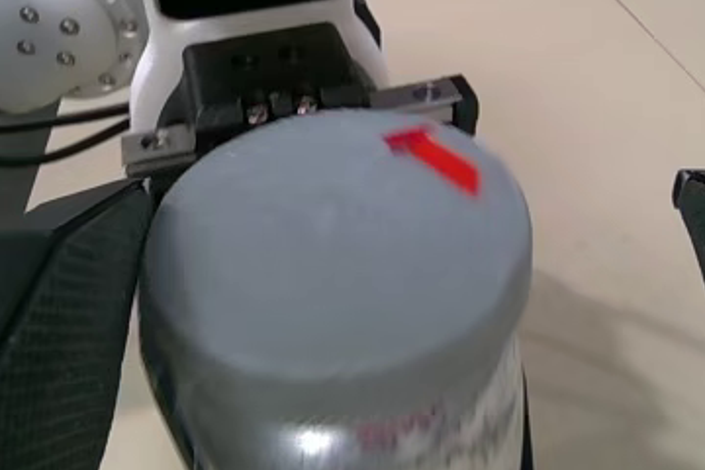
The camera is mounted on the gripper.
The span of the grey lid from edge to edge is 4.6 centimetres.
